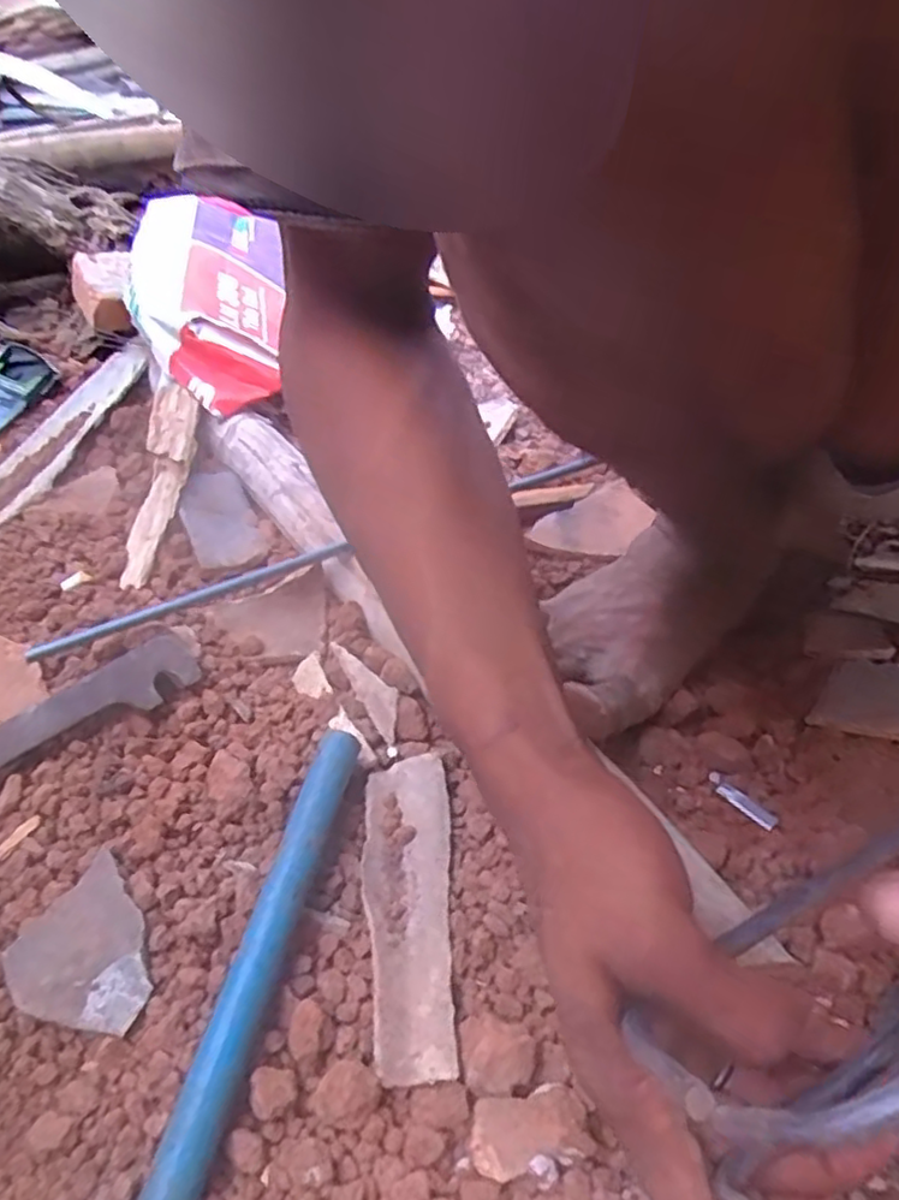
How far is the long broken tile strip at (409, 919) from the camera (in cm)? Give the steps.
Edge pixels: (403, 758), (413, 1087)
Real size ≈ 14.8 cm
Apparent size = √((413 − 403)² + (1087 − 758)²) = 329 px
Focal length ≈ 780 px
Depth = focal length × real size ÷ apparent size = 780 × 14.8 ÷ 329 = 35.1 cm
